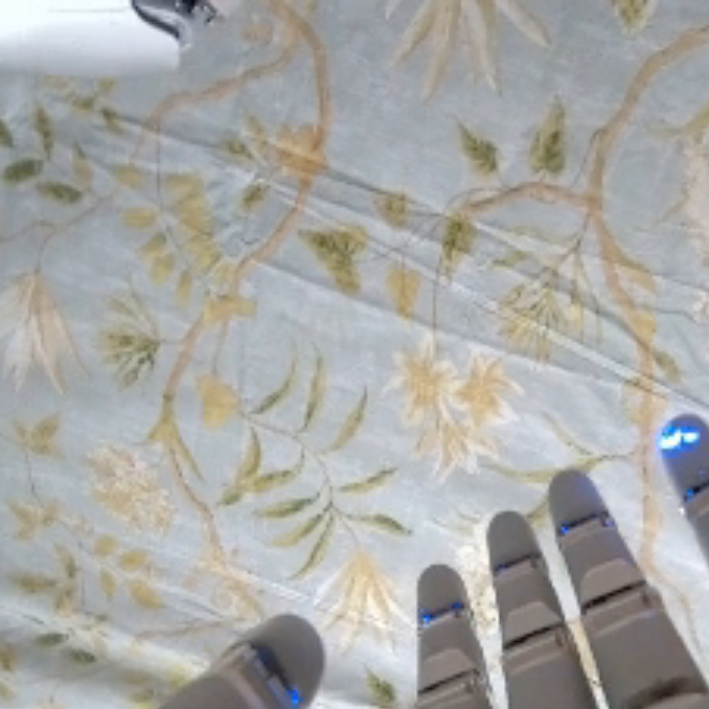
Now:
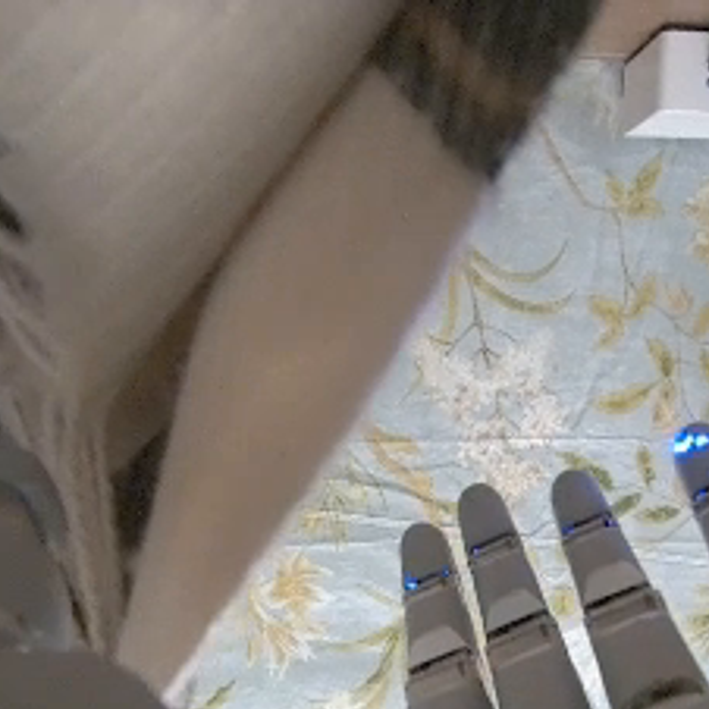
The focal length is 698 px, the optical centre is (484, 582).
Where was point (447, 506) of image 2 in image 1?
[662, 361]
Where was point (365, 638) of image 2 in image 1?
[533, 472]
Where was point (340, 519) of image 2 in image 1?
[549, 336]
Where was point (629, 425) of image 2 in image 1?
out of view
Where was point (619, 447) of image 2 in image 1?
out of view
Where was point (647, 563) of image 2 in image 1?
out of view
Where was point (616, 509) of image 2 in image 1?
out of view
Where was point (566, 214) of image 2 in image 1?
out of view
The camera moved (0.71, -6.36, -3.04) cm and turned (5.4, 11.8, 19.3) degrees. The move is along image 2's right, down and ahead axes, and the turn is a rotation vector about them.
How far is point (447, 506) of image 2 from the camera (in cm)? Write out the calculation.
In image 1: (662, 361)
Lens distortion: small, but non-square pixels can throw off triangulation
Depth by eye ≈ 58.8 cm
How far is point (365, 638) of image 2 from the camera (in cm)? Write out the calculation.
In image 1: (533, 472)
Lens distortion: small, but non-square pixels can throw off triangulation
Depth by eye ≈ 61.1 cm
